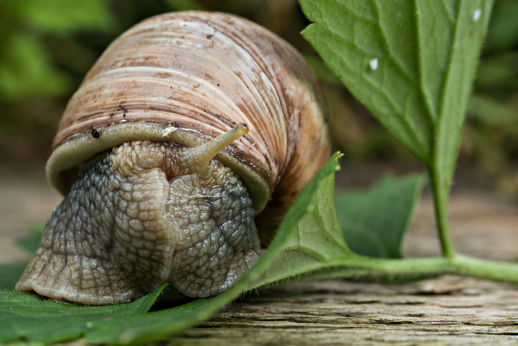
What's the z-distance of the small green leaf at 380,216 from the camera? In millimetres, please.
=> 131
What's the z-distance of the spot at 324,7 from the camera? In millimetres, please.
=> 106
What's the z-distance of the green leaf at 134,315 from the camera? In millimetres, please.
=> 90
